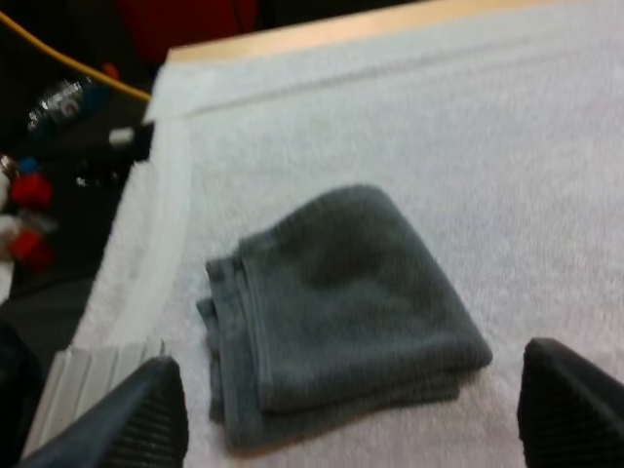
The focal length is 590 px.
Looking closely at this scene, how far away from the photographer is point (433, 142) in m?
0.503

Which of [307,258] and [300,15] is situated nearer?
[307,258]

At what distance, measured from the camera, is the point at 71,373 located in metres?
0.392

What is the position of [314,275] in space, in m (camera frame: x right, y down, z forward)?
(-0.006, 0.020, 0.375)

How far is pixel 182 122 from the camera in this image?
1.950 feet

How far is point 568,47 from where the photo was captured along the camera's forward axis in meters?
0.559

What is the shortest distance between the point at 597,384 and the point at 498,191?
1.261 ft

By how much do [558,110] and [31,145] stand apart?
876mm

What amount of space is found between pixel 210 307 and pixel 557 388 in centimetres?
33.0

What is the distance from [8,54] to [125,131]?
10.84 inches

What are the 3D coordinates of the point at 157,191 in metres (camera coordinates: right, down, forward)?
(-0.147, -0.047, 0.524)

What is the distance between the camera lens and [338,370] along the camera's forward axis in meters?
0.326

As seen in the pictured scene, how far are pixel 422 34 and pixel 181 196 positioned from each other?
1.004 feet

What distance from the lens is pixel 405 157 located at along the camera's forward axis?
0.496m

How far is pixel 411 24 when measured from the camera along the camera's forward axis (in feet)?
2.107

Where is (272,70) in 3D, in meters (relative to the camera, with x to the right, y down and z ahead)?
(-0.055, -0.184, 0.629)

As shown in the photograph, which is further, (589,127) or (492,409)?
(589,127)

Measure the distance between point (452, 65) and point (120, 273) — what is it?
1.179 ft

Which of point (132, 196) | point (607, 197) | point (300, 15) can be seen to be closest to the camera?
point (607, 197)

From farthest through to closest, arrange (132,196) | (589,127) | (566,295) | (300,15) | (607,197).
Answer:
(300,15), (132,196), (589,127), (607,197), (566,295)

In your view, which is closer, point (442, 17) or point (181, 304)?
point (181, 304)

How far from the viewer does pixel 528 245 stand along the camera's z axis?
0.409m

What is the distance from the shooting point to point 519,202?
17.25 inches
